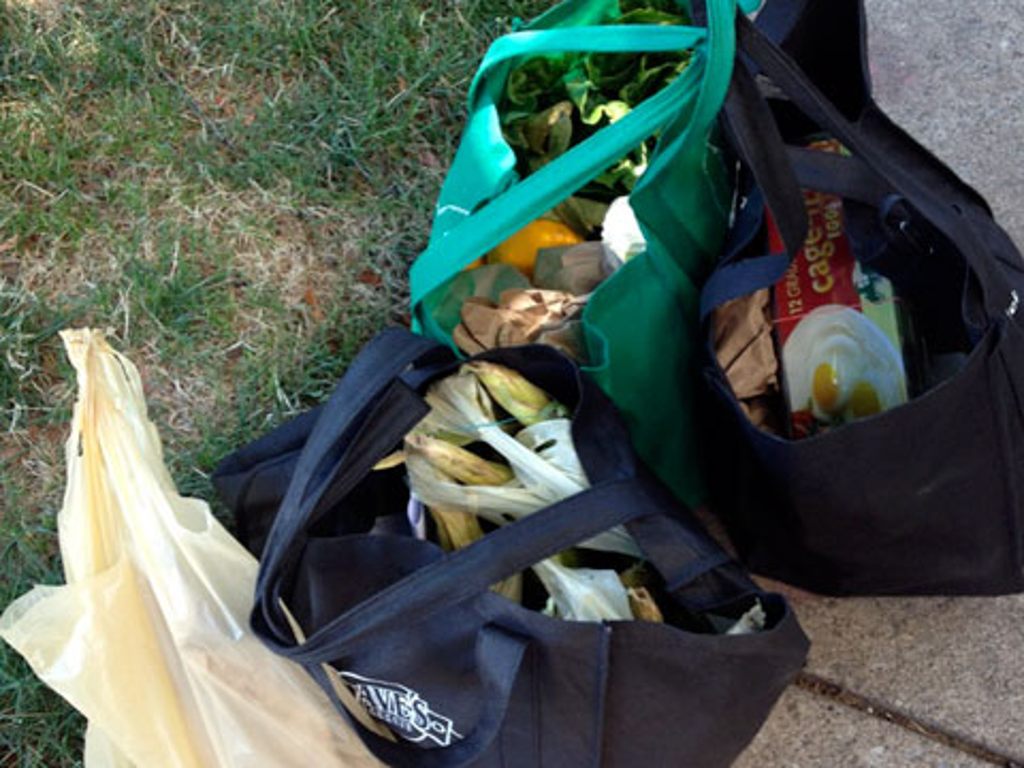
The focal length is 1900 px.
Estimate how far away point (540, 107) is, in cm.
168.5
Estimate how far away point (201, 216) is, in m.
1.858
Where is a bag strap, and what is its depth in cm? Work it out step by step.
Position in the image: (869, 165)
Edge pixels: (737, 112), (1010, 306)
Size in the image = √((1010 − 737)² + (306 − 112)²) = 335 px
Actual size ≈ 24.6 cm
Depth = focal length × actual size ÷ size in the image = 1900 × 24.6 ÷ 335 = 139.5 cm
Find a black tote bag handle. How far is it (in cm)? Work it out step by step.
Position in the image: (483, 568)
Edge pixels: (282, 653), (649, 496)
Size in the image = √((649 − 282)² + (653 − 496)²) = 399 px
Actual size ≈ 27.8 cm
Depth = focal length × actual size ÷ size in the image = 1900 × 27.8 ÷ 399 = 132.4 cm
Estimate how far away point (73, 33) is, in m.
1.970
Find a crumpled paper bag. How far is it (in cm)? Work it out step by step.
Position in the image: (523, 321)
Edge pixels: (455, 329), (579, 321)
Size in the image = √((579 − 455)² + (329 − 321)²) = 124 px
Actual size ≈ 10.1 cm
Depth = focal length × actual size ÷ size in the image = 1900 × 10.1 ÷ 124 = 154.8 cm
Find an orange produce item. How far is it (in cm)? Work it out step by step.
Position in the image: (532, 244)
Edge pixels: (487, 261), (570, 229)
Size in the image = √((570 − 487)² + (261 − 229)²) = 89 px
Actual size ≈ 7.6 cm
Depth = focal length × actual size ÷ size in the image = 1900 × 7.6 ÷ 89 = 162.2 cm
